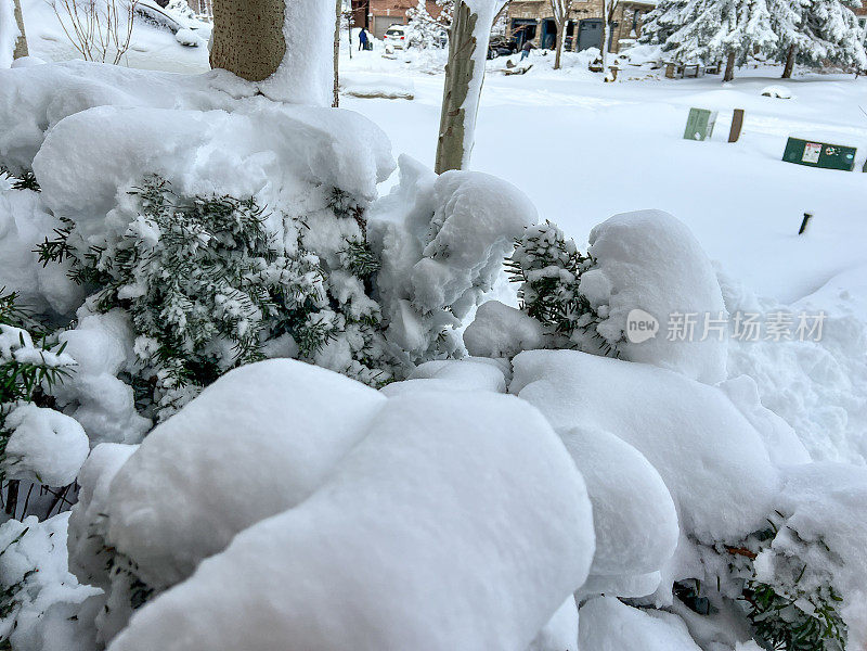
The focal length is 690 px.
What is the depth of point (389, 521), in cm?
82.2
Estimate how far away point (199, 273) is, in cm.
156.4
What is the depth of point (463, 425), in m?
0.902
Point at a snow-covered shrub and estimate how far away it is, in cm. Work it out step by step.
Pixel: (218, 292)
Endpoints: (42, 256), (377, 321)
Size in pixels = sqrt((377 - 42)^2 + (321 - 256)^2) = 341 px
Real size: about 78.9 cm
Depth = focal length * real size / size in pixels = 690 * 78.9 / 341 = 159.7 cm
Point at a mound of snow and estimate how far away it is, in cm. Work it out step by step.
Pixel: (205, 156)
Endpoints: (33, 166), (387, 147)
Size in pixels = sqrt((387 - 33)^2 + (166 - 147)^2) = 355 px
Real size: about 84.2 cm
Depth = focal length * real size / size in pixels = 690 * 84.2 / 355 = 163.7 cm
